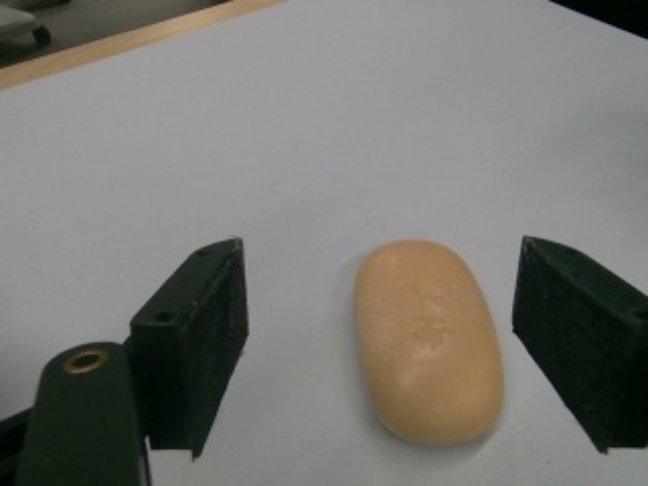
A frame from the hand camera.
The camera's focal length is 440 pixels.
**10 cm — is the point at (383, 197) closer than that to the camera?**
no

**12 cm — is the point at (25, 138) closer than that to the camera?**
no

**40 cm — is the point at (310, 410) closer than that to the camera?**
yes

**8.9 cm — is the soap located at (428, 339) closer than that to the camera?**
no

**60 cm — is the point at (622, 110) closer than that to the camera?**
yes

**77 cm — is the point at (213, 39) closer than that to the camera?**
yes

